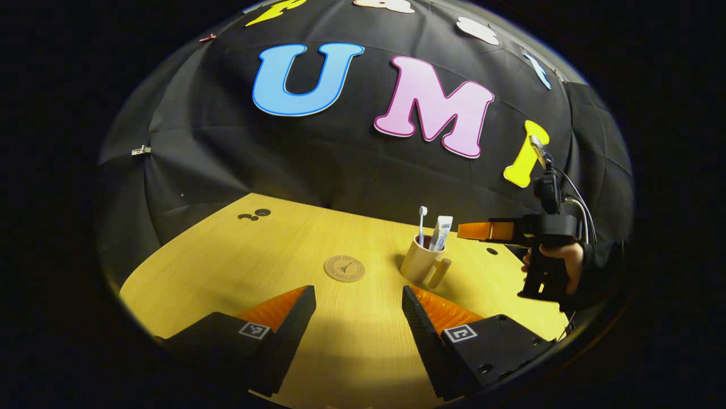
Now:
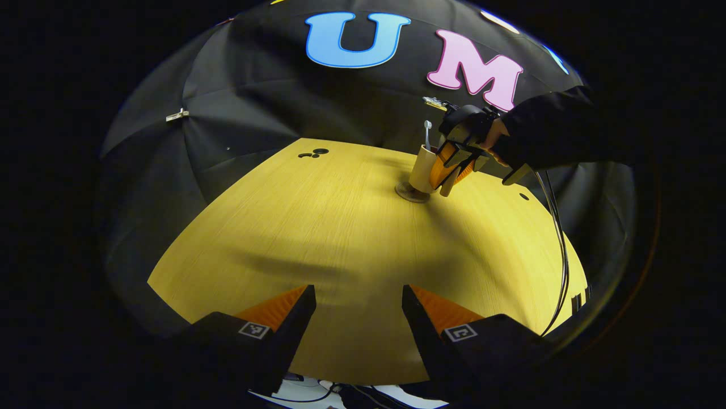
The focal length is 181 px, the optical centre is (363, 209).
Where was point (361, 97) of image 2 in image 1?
[304, 151]
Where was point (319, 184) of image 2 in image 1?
[244, 252]
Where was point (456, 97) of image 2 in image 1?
[408, 148]
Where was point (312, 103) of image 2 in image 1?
[259, 155]
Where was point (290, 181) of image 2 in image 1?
[219, 245]
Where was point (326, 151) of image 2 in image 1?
[268, 212]
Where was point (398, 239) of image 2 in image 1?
hidden
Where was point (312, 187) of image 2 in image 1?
[236, 255]
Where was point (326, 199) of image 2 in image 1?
[244, 272]
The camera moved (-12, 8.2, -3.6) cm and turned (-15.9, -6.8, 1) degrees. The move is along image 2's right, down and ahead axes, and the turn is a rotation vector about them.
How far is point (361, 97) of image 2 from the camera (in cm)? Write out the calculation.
Same point in image 1: (304, 151)
Lens distortion: too large to triangulate
Depth by eye ≈ 49.5 cm
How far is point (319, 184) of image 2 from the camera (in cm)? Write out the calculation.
Same point in image 1: (244, 252)
Lens distortion: too large to triangulate
Depth by eye ≈ 41.8 cm
